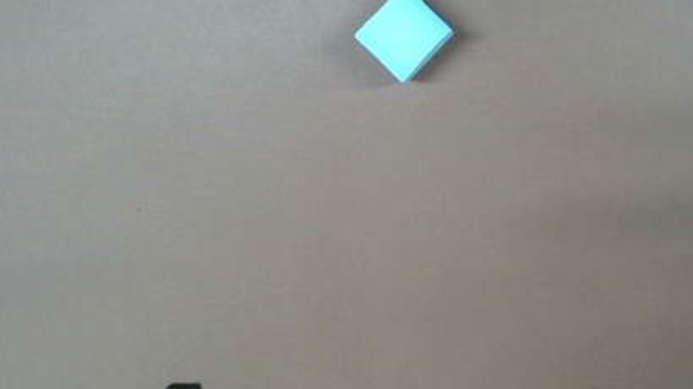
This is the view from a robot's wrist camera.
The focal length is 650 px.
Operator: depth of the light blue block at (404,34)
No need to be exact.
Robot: Depth: 55 centimeters.
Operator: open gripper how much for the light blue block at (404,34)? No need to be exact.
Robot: My estimate is 6 centimeters.
